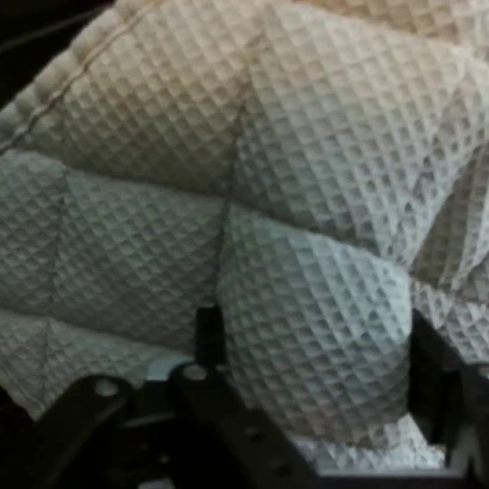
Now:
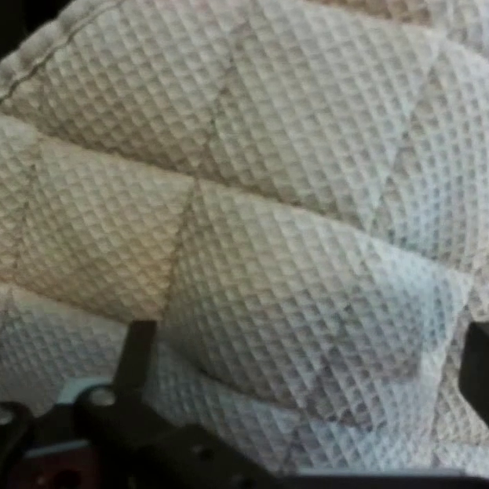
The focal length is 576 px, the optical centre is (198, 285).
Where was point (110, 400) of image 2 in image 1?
on the gripper
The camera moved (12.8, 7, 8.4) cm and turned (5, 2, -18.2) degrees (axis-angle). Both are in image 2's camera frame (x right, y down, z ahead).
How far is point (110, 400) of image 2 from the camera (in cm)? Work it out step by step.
Match in image 1: it moves with the camera, so can't triangulate
Depth ≈ 11.4 cm
